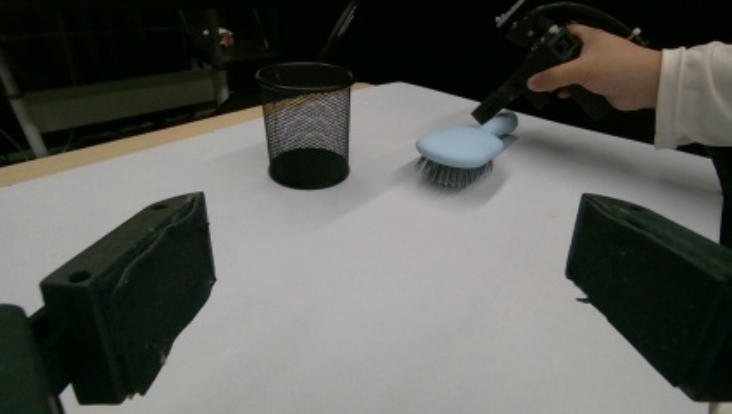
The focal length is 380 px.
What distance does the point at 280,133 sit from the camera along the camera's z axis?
33.1 centimetres

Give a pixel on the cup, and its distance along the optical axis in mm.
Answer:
(306, 126), 324 mm

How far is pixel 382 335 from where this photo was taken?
0.22 metres

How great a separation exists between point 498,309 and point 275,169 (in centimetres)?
23.3

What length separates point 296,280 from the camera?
0.26m

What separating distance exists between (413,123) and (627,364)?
1.274ft

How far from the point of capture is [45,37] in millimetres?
1642

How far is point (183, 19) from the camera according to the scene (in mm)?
1976

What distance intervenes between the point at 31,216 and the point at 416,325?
0.31 meters

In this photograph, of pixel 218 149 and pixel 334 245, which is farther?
pixel 218 149

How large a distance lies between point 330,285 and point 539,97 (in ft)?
1.15

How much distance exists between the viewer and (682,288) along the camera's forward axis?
0.07 m

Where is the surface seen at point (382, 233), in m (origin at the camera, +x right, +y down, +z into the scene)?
(0.014, 0.022, 0.307)

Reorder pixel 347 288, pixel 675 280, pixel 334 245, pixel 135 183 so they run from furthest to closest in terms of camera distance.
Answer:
pixel 135 183, pixel 334 245, pixel 347 288, pixel 675 280

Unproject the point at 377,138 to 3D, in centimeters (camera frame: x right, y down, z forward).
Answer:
(1.4, -8.7, 47.8)

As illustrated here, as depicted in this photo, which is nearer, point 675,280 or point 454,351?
point 675,280

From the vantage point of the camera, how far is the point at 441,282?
0.868ft

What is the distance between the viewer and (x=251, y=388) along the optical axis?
7.48 inches
